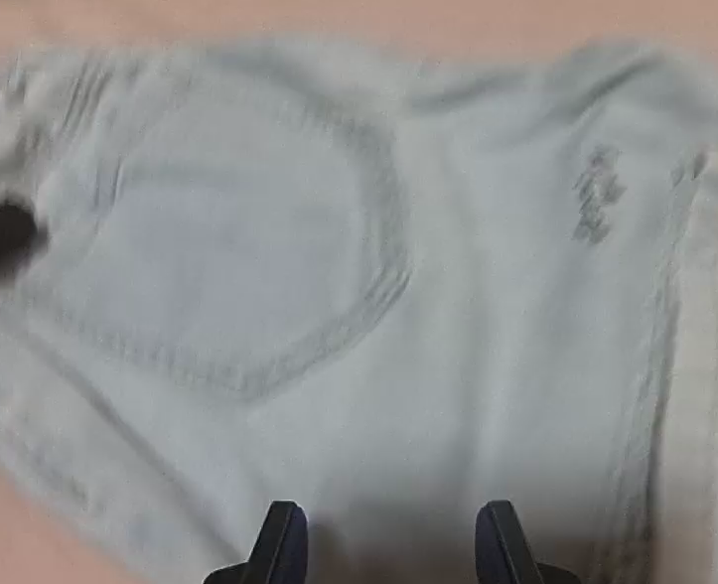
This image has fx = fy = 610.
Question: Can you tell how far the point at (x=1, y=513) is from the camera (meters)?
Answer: 0.157 meters

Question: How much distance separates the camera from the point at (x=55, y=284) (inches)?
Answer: 7.3 inches

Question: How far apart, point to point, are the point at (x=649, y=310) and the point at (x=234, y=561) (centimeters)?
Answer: 12.3 centimeters

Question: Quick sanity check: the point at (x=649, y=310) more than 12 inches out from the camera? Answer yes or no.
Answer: no

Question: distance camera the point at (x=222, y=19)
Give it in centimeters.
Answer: 29.1 centimeters

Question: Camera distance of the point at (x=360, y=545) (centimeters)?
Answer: 13.1 centimeters

